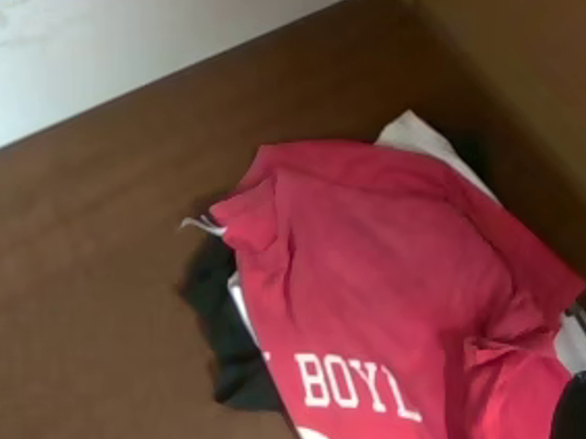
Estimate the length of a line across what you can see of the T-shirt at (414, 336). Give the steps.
Physical size ≈ 23.7 cm
Opposite edges: (257, 336), (551, 336)
Apparent size = 551 − 257 = 294 px
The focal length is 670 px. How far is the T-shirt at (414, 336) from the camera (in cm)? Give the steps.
Distance from the camera = focal length × physical size ÷ apparent size = 670 × 23.7 ÷ 294 = 54.0 cm
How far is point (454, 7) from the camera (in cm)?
73.3
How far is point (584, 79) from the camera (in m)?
0.602
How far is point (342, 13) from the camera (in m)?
0.768
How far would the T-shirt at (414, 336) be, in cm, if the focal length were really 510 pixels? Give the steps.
Distance from the camera = focal length × physical size ÷ apparent size = 510 × 23.7 ÷ 294 = 41.1 cm
